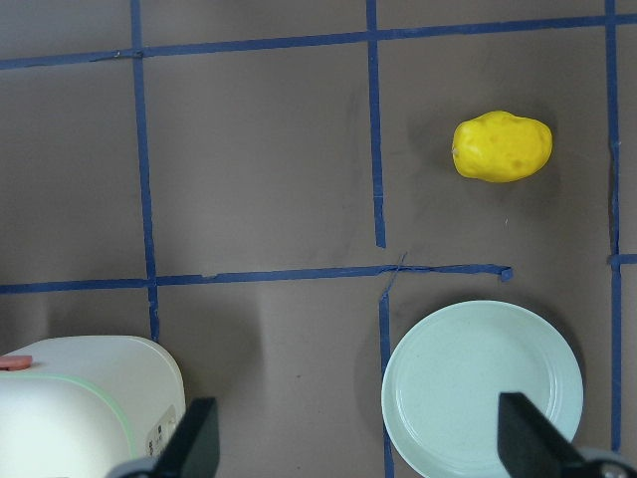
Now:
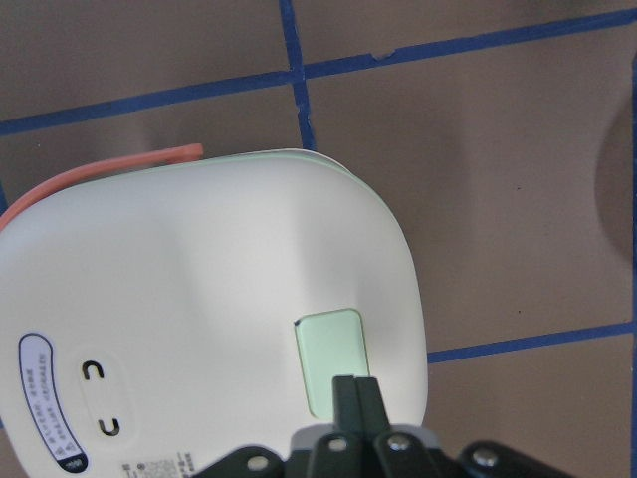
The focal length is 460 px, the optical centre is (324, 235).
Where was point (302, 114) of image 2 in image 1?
[152, 307]
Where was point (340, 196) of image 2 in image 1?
[77, 412]
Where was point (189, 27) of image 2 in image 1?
[85, 244]
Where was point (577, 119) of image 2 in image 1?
[341, 334]
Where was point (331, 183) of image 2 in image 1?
[75, 403]
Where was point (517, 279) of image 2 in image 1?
[297, 443]
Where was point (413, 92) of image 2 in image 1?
[228, 302]
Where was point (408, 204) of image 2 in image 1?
[220, 378]
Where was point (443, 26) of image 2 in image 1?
[250, 263]
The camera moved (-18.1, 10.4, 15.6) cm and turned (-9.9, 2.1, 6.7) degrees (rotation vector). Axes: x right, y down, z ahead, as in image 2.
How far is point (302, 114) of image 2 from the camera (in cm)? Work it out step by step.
Same point in image 1: (152, 307)
Lens distortion: small
Corrected for the turn = (152, 307) rotated by (9.9, -2.1, -6.7) degrees = (140, 248)
Parallax in x = 140 − 302 = -162 px
Pixels from centre = 140 − 324 = -184 px
Depth = (focal length × move right − pixels from centre × move ahead) ÷ parallax = (460 × (-18.1) − (-184) × 15.6) ÷ (-162) = (-8326 − (-2870.4)) ÷ (-162) = -5455.6 ÷ (-162) = 33.7 cm
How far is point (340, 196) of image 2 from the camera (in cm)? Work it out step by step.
Same point in image 1: (77, 412)
Lens distortion: small
Corrected for the turn = (77, 412) rotated by (9.9, -2.1, -6.7) degrees = (86, 355)
Parallax in x = 86 − 340 = -254 px
Pixels from centre = 86 − 324 = -238 px
Depth = (focal length × move right − pixels from centre × move ahead) ÷ parallax = (460 × (-18.1) − (-238) × 15.6) ÷ (-254) = (-8326 − (-3712.8)) ÷ (-254) = -4613.2 ÷ (-254) = 18.2 cm
